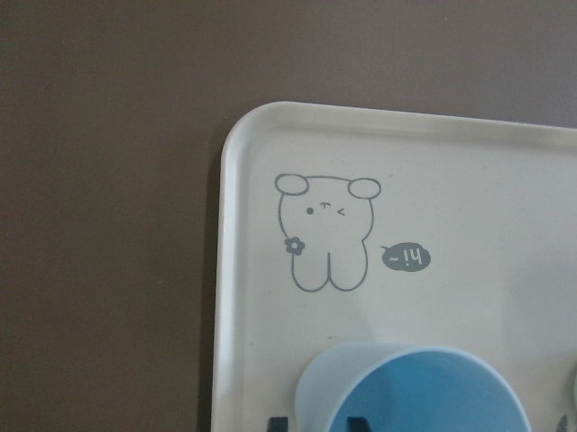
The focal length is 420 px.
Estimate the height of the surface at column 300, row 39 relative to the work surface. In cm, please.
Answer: 0.0 centimetres
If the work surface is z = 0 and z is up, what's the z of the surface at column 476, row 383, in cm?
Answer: 2.5 centimetres
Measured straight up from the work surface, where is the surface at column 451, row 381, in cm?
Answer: 2.0 centimetres
